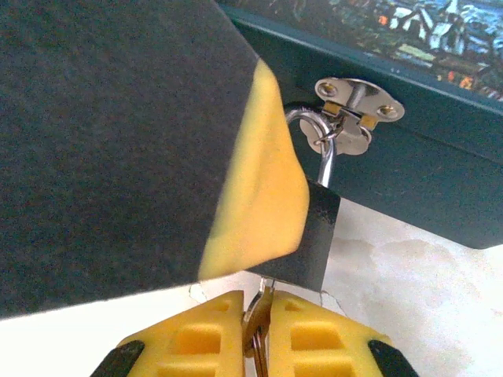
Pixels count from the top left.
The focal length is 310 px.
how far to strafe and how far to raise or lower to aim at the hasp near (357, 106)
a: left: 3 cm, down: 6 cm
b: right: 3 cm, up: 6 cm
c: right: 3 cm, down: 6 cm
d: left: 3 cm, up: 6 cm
b: right: 3 cm, up: 6 cm
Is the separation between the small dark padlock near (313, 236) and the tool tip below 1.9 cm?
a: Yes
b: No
b: No
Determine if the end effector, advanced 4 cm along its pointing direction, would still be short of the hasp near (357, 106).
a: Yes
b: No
b: No
